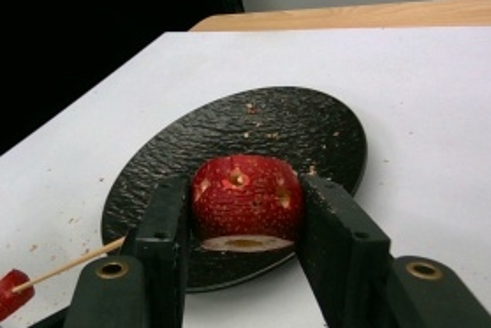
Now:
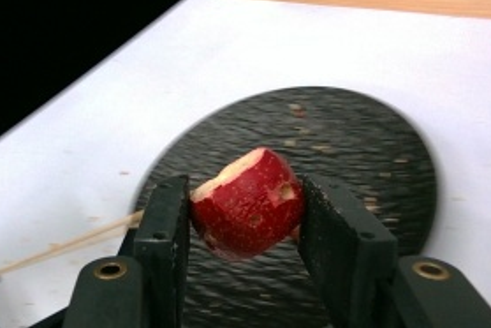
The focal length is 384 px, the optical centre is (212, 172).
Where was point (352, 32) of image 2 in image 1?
[302, 48]
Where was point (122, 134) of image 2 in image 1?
[100, 149]
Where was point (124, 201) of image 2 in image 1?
[99, 204]
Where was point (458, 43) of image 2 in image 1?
[387, 47]
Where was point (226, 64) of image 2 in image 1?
[194, 84]
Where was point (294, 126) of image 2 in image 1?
[249, 121]
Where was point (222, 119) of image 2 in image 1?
[187, 122]
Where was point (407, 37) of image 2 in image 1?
[346, 47]
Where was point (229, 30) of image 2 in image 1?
[197, 57]
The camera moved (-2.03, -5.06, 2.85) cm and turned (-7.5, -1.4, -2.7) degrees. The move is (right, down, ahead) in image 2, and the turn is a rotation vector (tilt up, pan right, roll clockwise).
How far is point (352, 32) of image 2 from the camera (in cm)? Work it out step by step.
Same point in image 1: (302, 48)
Lens distortion: small
Without the rotation = (302, 48) rotated by (7.5, 1.4, 2.7) degrees = (324, -6)
Disparity in y = -6 - 32 = -38 px
Pixels from centre = -6 - 172 = -178 px
Depth = (focal length × move down - pixels from centre × move ahead) / disparity = (384 × (-5.06) - (-178) × 2.85) / (-38) = (-1943.04 - (-507.3)) / (-38) = -1435.74 / (-38) = 37.8 cm
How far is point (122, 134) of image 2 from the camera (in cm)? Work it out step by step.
Same point in image 1: (100, 149)
Lens distortion: small
Without the rotation = (100, 149) rotated by (7.5, 1.4, 2.7) degrees = (111, 93)
Disparity in y = 93 - 134 = -41 px
Pixels from centre = 93 - 172 = -79 px
Depth = (focal length × move down - pixels from centre × move ahead) / disparity = (384 × (-5.06) - (-79) × 2.85) / (-41) = (-1943.04 - (-225.15)) / (-41) = -1717.89 / (-41) = 41.9 cm
